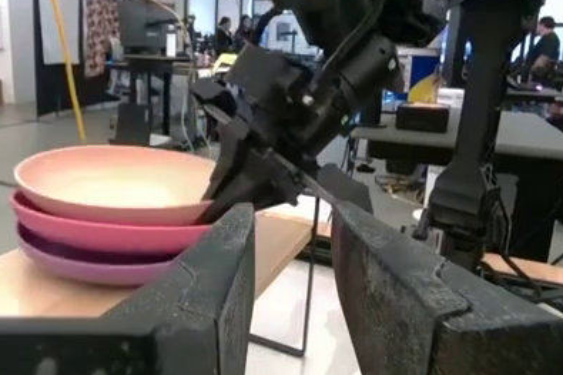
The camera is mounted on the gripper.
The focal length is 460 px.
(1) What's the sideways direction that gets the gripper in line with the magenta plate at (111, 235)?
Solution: left
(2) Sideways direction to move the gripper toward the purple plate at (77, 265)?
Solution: left
